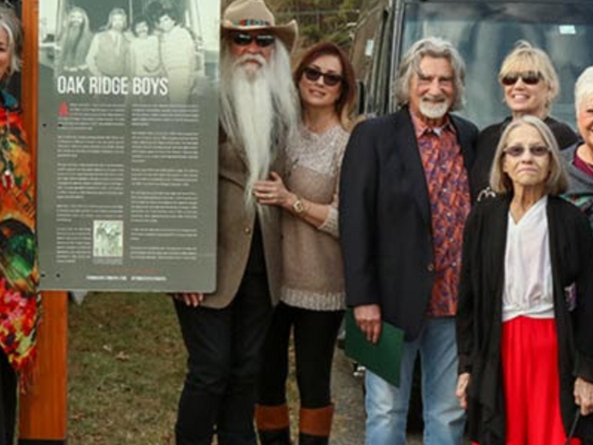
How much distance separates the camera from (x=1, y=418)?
5216 mm

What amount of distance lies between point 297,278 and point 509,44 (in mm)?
2759

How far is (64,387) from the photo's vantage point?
5765 millimetres

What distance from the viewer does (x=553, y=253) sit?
15.4ft

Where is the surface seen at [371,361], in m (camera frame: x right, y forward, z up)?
(0.28, 5.31, -0.51)

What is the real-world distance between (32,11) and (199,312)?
135 centimetres

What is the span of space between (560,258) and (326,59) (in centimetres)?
126

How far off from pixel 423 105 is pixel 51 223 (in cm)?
146

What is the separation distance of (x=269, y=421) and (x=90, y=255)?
0.96 metres

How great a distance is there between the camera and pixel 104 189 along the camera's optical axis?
17.7 ft

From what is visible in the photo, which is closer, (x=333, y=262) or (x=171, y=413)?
(x=333, y=262)

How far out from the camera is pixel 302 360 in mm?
5473

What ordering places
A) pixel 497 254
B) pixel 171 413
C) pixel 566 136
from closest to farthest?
pixel 497 254 → pixel 566 136 → pixel 171 413

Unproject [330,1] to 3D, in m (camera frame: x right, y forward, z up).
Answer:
(1.22, 51.38, 7.97)

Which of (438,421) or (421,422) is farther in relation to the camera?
(421,422)

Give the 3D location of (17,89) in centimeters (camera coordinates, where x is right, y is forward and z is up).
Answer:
(-116, 586, 55)

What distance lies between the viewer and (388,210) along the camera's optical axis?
5238mm

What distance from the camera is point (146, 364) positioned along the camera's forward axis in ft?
28.7

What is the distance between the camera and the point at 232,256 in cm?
536

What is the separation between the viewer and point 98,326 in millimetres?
9866

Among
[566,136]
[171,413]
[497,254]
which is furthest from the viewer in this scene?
[171,413]

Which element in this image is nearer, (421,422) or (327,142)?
(327,142)

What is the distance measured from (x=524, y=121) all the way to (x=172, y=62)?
54.7 inches
